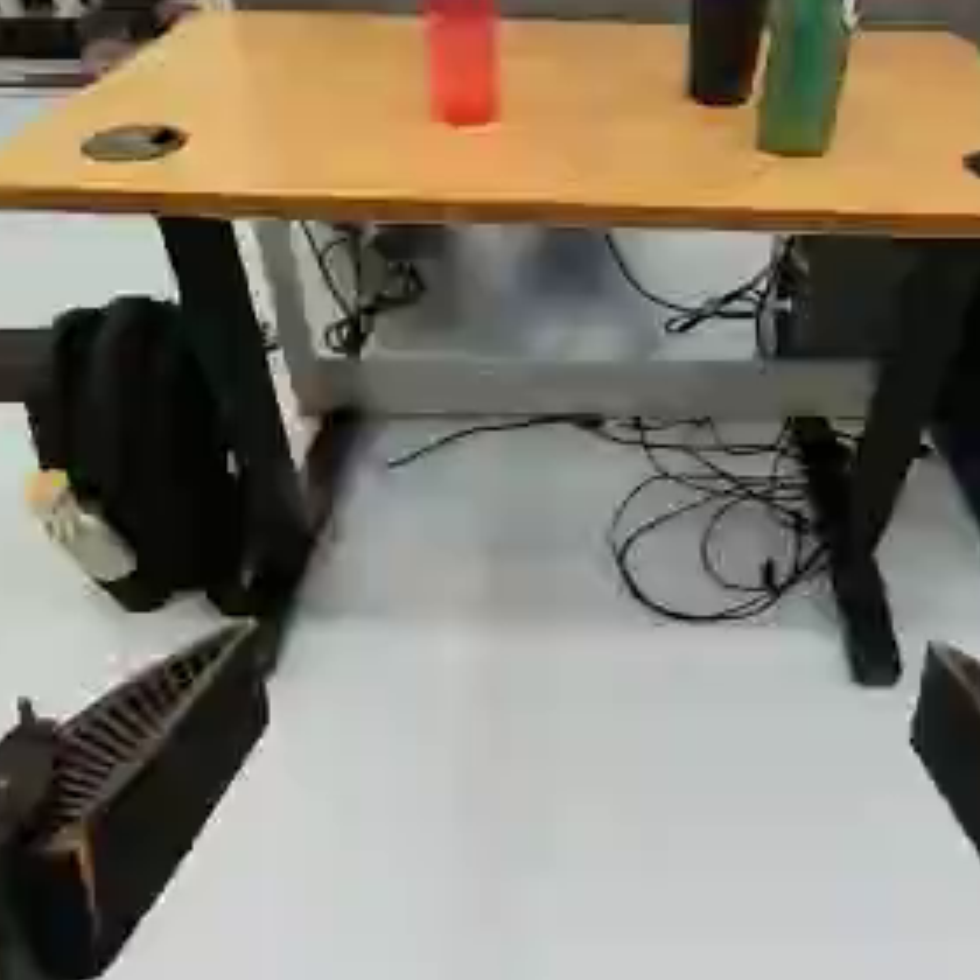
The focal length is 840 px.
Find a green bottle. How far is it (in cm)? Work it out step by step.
Location: (806, 54)
Edge pixels: (767, 5), (856, 22)
Size in the image = sqrt((856 - 767)^2 + (22 - 5)^2) = 91 px
Physical size: about 7.8 cm
Distance = focal length * physical size / size in the image = 840 * 7.8 / 91 = 72.0 cm
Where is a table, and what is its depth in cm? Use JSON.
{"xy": [278, 117], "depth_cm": 85.0}
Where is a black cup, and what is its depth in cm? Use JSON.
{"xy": [729, 12], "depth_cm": 82.8}
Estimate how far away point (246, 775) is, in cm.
101.2
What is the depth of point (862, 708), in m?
1.115
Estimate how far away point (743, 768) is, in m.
1.045
